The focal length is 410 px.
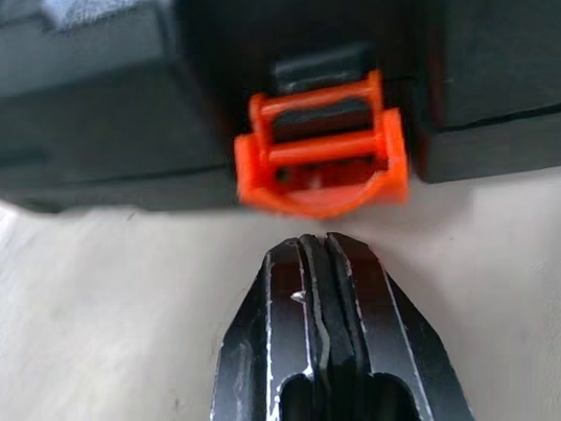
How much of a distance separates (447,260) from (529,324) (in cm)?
1.9

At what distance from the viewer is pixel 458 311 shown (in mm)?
86

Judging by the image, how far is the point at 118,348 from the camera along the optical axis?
0.352ft

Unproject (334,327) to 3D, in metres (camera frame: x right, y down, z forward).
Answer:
(0.009, 0.019, 0.066)

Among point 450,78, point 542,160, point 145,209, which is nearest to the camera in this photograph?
point 450,78

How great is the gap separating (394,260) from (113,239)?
0.271 ft

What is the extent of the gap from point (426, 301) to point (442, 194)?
0.025m

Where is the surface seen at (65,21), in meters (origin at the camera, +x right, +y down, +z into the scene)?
(-0.035, -0.031, 0.066)

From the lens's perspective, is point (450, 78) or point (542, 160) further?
point (542, 160)

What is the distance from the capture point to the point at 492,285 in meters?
0.086

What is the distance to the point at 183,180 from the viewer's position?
9.5 centimetres

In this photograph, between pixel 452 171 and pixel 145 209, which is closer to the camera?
pixel 452 171

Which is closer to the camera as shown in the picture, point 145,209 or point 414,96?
point 414,96

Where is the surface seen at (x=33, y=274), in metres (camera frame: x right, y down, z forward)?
(-0.080, 0.021, 0.131)

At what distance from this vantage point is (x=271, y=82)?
75 mm

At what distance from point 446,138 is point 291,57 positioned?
3.5cm

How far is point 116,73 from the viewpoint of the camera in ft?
0.214

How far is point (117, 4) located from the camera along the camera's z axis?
0.062m

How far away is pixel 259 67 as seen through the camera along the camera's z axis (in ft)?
0.237

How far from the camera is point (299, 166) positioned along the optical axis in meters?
0.081

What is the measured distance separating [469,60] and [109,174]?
0.078 metres

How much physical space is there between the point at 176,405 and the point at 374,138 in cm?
7.5

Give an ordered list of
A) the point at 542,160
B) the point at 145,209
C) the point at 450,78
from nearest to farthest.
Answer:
the point at 450,78 < the point at 542,160 < the point at 145,209
